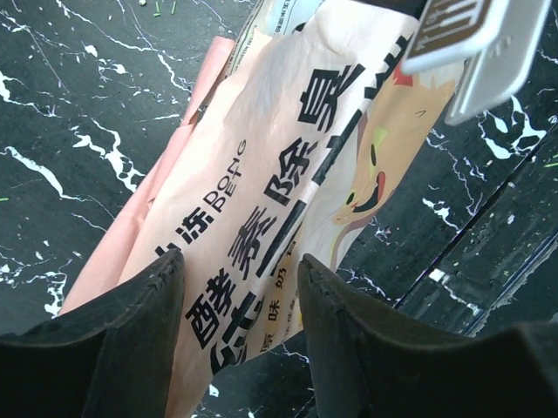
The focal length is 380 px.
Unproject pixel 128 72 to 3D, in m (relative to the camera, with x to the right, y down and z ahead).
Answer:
(-0.104, -0.095, 0.253)

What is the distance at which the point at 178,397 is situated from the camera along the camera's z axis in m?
0.118

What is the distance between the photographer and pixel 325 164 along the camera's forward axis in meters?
0.115

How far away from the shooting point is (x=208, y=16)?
0.835ft

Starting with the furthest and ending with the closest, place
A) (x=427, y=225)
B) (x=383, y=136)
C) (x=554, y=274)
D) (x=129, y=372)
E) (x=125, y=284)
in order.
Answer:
(x=554, y=274) > (x=427, y=225) > (x=383, y=136) > (x=125, y=284) > (x=129, y=372)

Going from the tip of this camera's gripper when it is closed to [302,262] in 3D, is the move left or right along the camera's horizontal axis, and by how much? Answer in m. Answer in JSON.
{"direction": "right", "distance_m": 0.023}

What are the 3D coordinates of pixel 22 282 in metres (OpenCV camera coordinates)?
(-0.196, 0.056, 0.269)

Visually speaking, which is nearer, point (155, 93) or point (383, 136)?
point (383, 136)

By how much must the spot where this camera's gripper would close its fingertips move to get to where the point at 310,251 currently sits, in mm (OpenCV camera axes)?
(29, -1, 18)

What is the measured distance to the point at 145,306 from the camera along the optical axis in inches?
3.38

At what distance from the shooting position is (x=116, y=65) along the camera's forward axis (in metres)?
0.251

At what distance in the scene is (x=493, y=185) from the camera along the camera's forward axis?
0.315 metres

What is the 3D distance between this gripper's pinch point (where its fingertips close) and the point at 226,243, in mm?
16

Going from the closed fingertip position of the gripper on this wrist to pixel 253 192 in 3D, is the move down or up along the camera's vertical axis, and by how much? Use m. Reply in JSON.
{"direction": "up", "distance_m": 0.025}

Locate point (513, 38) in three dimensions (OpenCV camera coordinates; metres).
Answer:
(0.053, -0.038, 0.089)

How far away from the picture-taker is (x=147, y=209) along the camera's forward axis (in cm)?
26.9

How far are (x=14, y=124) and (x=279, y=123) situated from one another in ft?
0.714

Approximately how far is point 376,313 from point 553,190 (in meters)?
0.318

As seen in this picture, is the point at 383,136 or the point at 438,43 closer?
the point at 438,43

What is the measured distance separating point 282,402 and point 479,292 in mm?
195

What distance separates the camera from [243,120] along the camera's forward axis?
0.155 metres

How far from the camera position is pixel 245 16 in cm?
25.8

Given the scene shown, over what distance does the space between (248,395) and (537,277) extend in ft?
0.881

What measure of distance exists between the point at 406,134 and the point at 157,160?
169mm

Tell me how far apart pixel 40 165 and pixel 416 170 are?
281 mm

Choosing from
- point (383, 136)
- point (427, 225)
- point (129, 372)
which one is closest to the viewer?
point (129, 372)
